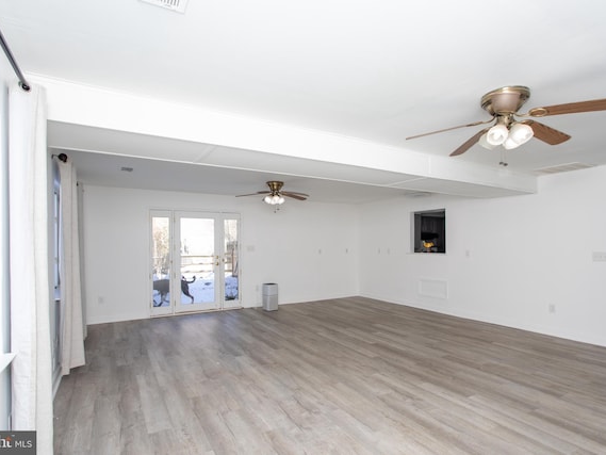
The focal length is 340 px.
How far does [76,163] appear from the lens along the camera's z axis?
4.47 m

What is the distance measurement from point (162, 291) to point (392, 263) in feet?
16.5

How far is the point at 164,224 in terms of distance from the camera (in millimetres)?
6867

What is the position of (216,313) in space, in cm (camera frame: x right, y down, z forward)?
(-175, 175, 700)

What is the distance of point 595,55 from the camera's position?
192 cm

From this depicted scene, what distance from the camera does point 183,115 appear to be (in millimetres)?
2628

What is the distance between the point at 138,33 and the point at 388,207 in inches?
279

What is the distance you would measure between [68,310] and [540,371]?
5295 mm

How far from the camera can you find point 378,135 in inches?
132

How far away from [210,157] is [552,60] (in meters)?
2.56

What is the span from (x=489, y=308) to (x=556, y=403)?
3166 millimetres

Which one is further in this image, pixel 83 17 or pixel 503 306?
pixel 503 306

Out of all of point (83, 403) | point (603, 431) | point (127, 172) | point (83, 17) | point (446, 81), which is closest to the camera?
point (83, 17)

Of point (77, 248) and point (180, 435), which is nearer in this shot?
point (180, 435)

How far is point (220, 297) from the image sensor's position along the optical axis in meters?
7.37

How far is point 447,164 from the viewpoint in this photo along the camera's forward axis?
165 inches

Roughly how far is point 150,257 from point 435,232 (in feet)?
20.8

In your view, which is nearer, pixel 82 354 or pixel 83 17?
pixel 83 17

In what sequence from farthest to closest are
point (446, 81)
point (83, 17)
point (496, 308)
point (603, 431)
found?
point (496, 308) → point (603, 431) → point (446, 81) → point (83, 17)

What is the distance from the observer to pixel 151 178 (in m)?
5.52

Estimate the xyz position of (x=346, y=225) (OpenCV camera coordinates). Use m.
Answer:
(1.14, -0.06, 9.01)

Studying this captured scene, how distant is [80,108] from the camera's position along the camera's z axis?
2.29 metres

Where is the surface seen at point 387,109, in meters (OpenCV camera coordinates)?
(0.66, -0.93, 2.70)
